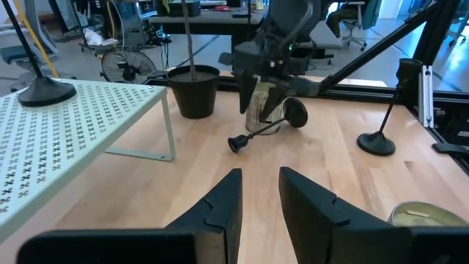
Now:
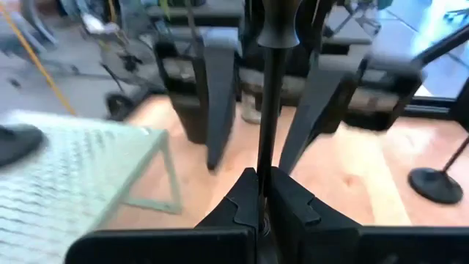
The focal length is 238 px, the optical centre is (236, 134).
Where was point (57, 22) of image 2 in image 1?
[58, 37]
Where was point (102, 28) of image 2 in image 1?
[102, 43]
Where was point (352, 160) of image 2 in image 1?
[314, 129]
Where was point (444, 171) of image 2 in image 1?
[380, 131]
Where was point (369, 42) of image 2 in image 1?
[340, 48]
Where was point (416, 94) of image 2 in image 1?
[375, 85]
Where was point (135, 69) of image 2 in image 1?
[134, 79]
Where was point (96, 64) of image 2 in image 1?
[95, 74]
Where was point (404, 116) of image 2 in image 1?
[362, 101]
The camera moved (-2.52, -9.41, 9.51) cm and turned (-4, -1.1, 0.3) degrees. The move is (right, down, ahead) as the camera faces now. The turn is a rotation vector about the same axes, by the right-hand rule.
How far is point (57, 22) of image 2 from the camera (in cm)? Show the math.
In image 1: (58, 37)
Lens distortion: small
Without the rotation = (58, 37) rotated by (4, 1.1, -0.3) degrees = (59, 20)
Disparity in x = 59 - 57 = 2 px, too small to triangulate
Depth ≈ 446.5 cm
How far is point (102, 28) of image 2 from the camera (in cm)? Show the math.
In image 1: (102, 43)
Lens distortion: small
Without the rotation = (102, 43) rotated by (4, 1.1, -0.3) degrees = (104, 25)
Disparity in y = 25 - 28 = -3 px, too small to triangulate
Depth ≈ 361.0 cm
